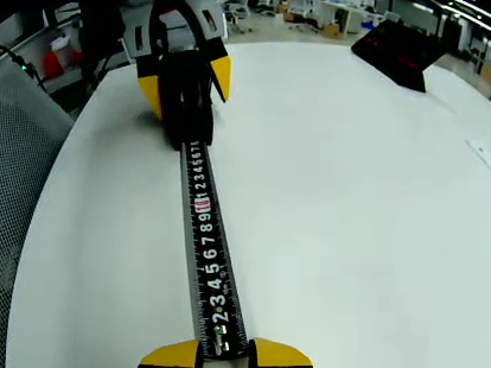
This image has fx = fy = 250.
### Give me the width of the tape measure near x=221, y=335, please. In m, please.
Best guess: 0.026 m.

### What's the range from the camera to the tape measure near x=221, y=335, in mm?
Somewhere near 119 mm.

